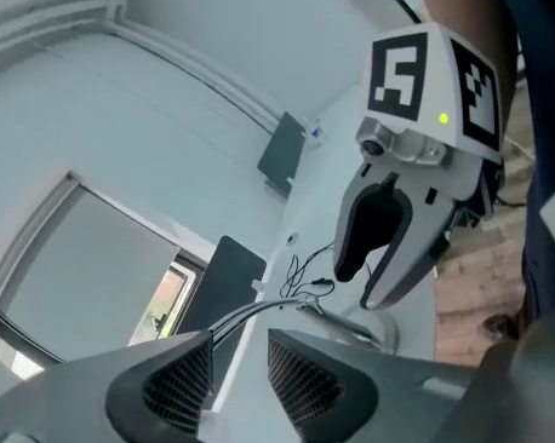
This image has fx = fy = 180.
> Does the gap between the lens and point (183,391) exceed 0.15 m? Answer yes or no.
no
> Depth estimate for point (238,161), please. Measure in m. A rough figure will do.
~1.04 m
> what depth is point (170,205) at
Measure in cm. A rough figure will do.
~67 cm
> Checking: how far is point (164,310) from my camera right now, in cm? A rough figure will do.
~88 cm
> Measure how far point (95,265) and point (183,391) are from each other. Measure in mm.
~808 mm
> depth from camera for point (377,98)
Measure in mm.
~112 mm
